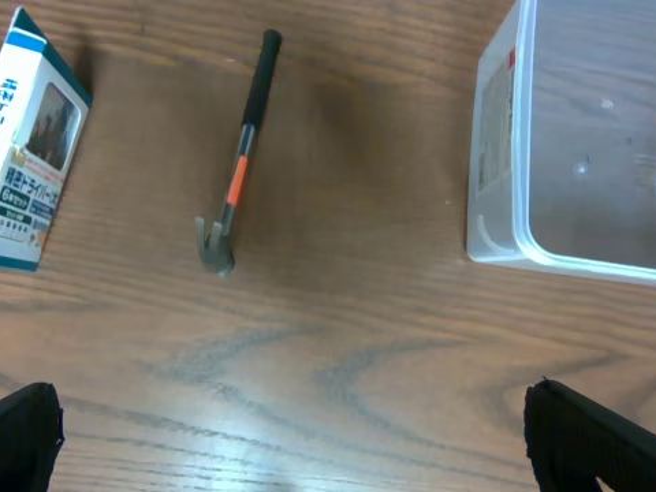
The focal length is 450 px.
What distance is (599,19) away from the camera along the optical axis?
1.200 ft

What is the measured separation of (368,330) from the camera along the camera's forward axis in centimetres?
31.2

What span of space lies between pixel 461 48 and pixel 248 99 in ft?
0.564

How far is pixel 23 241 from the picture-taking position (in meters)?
0.269

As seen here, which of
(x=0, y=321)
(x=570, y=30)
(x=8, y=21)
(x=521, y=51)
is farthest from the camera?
(x=570, y=30)

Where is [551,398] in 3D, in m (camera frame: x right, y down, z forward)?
(0.042, 0.029, 0.085)

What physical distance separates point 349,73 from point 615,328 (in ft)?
0.893

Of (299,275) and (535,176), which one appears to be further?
(535,176)

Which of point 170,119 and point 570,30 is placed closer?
point 170,119

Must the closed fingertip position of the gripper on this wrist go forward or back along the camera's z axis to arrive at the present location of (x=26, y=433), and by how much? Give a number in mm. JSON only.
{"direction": "back", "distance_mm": 19}

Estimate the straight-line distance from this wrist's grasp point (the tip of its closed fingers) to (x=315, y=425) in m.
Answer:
0.222

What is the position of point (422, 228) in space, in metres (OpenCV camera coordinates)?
(0.068, -0.012, 0.327)

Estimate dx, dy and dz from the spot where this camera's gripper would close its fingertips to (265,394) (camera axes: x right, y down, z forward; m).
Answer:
(-0.037, 0.067, 0.204)

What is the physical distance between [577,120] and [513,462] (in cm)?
25.6

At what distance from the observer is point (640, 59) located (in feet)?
1.188

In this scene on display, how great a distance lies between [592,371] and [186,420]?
11.26 inches

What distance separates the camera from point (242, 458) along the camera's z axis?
0.957 ft

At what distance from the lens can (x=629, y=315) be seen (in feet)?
1.090

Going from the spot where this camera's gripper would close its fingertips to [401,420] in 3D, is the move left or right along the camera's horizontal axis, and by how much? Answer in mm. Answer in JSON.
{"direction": "right", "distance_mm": 55}

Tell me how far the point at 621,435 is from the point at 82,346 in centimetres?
30.9

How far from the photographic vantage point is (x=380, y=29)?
1.142 ft

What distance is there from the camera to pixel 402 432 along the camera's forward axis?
30.4cm

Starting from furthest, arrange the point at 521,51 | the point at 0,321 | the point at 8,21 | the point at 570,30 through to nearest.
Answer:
the point at 570,30
the point at 8,21
the point at 0,321
the point at 521,51

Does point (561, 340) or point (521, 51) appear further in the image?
point (561, 340)

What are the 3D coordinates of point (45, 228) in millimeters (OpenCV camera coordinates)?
(-193, -12, 292)

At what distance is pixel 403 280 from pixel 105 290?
8.20 inches

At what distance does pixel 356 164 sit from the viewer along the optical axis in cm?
32.9
